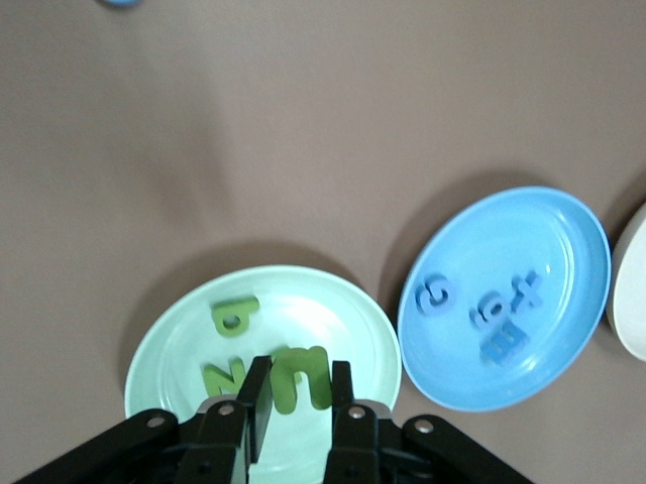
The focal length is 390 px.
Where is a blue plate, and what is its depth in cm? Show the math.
Pixel: (506, 294)
Edges: (416, 385), (591, 211)
Apparent size = √((591 − 416)² + (385 − 211)²) = 247 px
True size ≈ 19.5 cm
Depth = focal length × true size / apparent size = 390 × 19.5 / 247 = 30.8 cm
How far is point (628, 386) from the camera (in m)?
0.426
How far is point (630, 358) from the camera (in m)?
0.413
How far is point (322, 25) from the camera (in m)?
0.241
